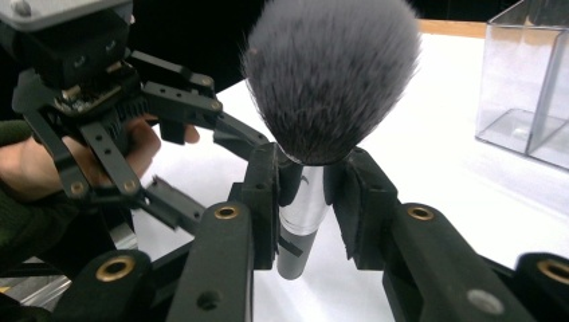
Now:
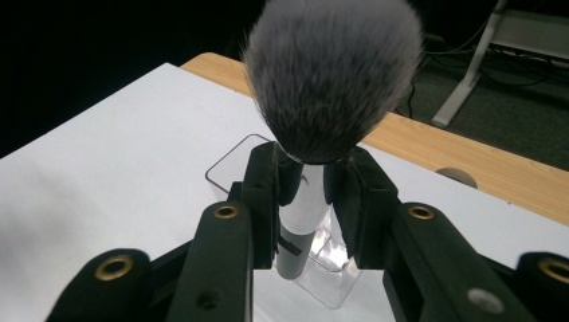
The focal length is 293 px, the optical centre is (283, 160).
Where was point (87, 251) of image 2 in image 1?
hidden
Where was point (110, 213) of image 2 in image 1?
hidden
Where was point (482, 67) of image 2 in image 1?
out of view
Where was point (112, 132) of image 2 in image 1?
hidden
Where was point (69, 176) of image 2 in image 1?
hidden
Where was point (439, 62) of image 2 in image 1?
out of view
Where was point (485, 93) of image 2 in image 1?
out of view
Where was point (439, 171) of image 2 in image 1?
out of view
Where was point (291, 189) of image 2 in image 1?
on the gripper
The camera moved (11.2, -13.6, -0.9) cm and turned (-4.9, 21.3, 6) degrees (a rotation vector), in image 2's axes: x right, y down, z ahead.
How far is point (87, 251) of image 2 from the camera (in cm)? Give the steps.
Match in image 1: hidden, so can't triangulate
Depth by eye ≈ 31.8 cm
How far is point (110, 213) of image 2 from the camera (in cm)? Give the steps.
Match in image 1: hidden, so can't triangulate
Depth by eye ≈ 34.8 cm
